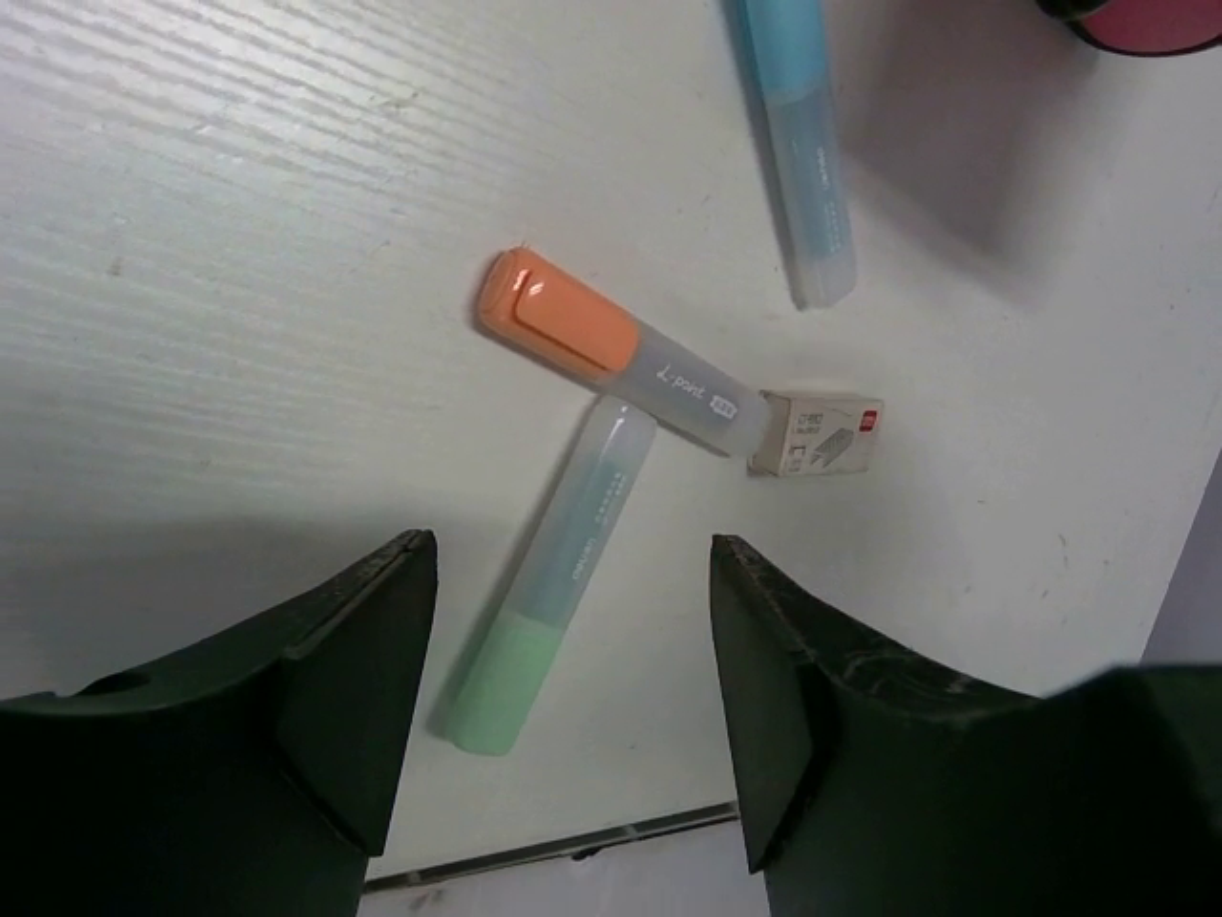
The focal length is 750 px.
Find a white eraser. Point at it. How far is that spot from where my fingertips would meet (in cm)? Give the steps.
Where the fingertips would meet: pixel (569, 550), depth ≈ 14.9 cm
White eraser: pixel (821, 434), depth ≈ 28.1 cm
Forward = object depth - fingertip depth = 28.1 - 14.9 = 13.2 cm
Right of the fingertips ≈ 9.0 cm
Down from the fingertips ≈ -2.8 cm
Straight-line distance = √(forward² + right² + down²) = √(13.2² + 9.0² + (-2.8)²) = 16.2 cm
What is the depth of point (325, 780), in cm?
9.0
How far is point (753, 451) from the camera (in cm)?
27.3
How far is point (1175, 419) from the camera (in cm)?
52.1
